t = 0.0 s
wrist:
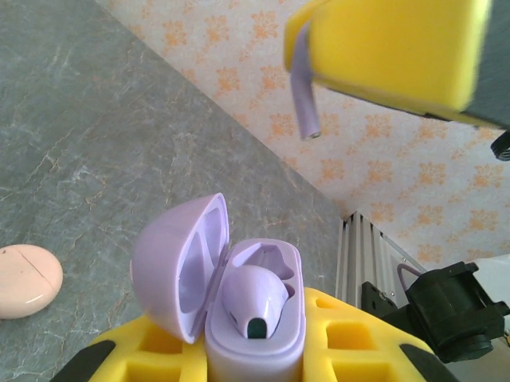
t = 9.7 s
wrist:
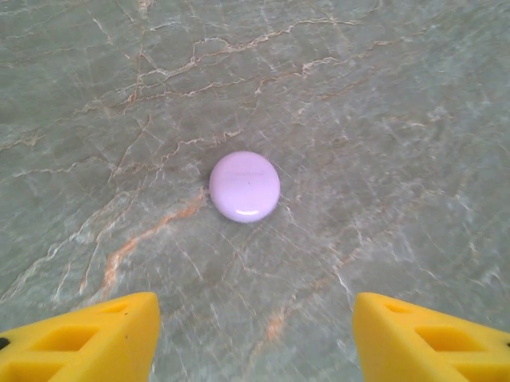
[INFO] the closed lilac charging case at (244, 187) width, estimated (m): 0.049
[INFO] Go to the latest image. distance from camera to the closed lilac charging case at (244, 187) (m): 0.210
